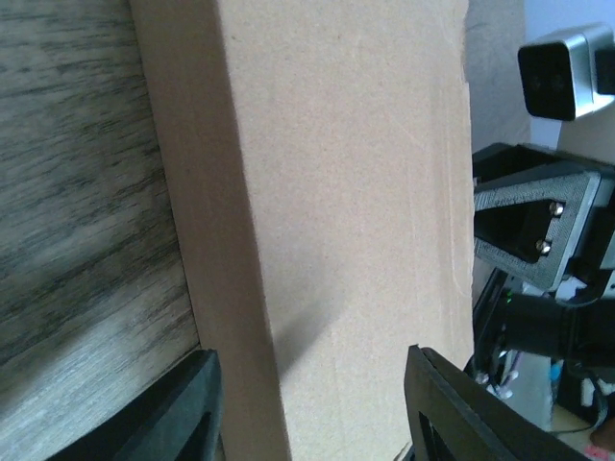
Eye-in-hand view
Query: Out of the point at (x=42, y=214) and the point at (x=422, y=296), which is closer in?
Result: The point at (x=42, y=214), by the look of it.
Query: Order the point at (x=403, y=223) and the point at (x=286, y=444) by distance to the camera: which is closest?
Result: The point at (x=286, y=444), I think.
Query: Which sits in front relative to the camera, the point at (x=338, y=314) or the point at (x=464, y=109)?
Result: The point at (x=338, y=314), it seems.
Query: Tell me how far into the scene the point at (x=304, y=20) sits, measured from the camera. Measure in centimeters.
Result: Maybe 9.7 centimetres.
